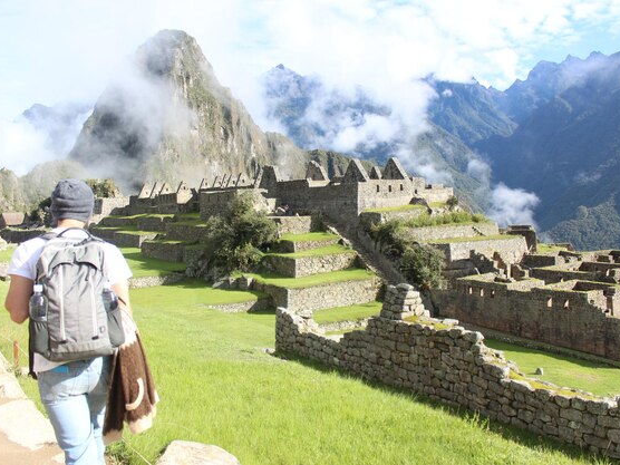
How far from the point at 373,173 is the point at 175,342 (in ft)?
89.2

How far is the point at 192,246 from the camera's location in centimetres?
3197

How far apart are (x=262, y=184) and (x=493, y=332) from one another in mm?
19867

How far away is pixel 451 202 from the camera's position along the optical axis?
3267 centimetres

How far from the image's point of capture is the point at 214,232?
94.7ft

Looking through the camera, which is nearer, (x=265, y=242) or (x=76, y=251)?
(x=76, y=251)

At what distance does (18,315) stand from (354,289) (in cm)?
2198

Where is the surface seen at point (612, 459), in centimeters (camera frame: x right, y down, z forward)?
(357, 269, 623)

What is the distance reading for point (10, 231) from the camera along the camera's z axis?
6862cm

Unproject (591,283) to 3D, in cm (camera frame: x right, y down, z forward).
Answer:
(1126, 205, 2114)

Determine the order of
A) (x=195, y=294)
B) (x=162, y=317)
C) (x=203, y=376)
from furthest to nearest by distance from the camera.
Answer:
(x=195, y=294) → (x=162, y=317) → (x=203, y=376)

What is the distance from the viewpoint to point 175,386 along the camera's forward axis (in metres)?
7.45

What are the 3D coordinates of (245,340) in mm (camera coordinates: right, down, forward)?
(-1904, 3217, 15934)

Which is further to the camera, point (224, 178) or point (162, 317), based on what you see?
point (224, 178)

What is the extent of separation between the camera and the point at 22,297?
131 inches

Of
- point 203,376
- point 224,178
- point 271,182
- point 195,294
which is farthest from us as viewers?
point 224,178

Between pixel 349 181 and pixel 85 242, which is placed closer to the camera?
pixel 85 242

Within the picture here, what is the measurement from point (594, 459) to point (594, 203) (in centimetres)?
7453

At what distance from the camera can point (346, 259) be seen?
89.7 feet

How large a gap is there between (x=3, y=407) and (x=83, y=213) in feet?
10.5

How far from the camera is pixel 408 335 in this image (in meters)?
8.81

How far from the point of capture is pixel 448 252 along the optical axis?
26.9 meters

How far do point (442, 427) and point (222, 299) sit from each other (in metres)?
17.9
